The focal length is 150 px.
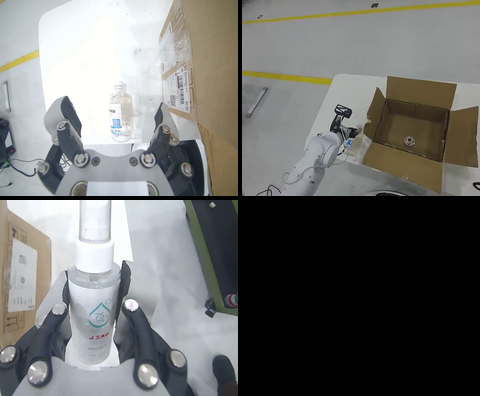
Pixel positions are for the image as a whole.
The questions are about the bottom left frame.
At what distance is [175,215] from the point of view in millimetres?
919

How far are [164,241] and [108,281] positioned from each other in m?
0.94

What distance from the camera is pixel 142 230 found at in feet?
3.02

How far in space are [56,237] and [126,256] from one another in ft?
0.64

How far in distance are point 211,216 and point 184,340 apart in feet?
2.38

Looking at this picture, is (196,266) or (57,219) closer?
(57,219)

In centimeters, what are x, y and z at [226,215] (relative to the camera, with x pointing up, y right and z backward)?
(45.1, 60.5, -81.1)

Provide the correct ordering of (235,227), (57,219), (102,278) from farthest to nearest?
(235,227)
(57,219)
(102,278)

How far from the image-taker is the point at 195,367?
959mm

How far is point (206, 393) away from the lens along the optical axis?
0.97 m

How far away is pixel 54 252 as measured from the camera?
355mm

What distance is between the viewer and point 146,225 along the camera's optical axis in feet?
3.02

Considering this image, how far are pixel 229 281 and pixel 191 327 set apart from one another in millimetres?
326

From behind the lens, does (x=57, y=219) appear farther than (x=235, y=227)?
No

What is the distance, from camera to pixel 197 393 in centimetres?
97.1

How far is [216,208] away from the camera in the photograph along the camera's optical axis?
0.81 metres

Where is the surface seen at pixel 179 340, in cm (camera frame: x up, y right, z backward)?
(-24.9, 34.5, -95.1)
